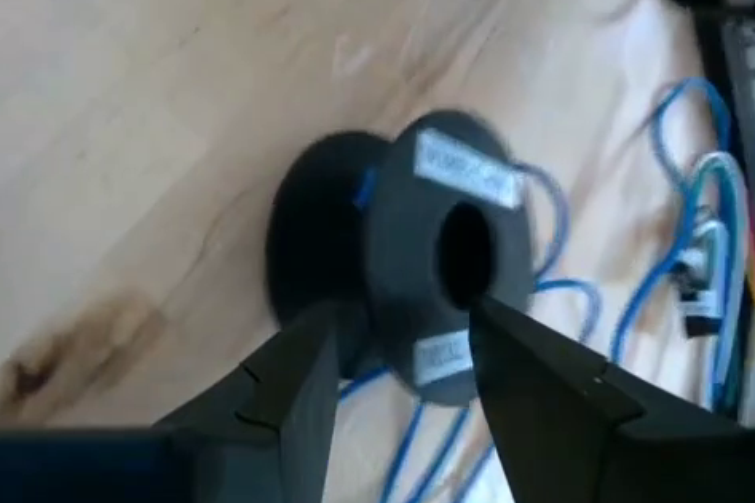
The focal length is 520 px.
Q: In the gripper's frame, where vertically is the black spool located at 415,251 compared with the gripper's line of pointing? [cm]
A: up: 1.4
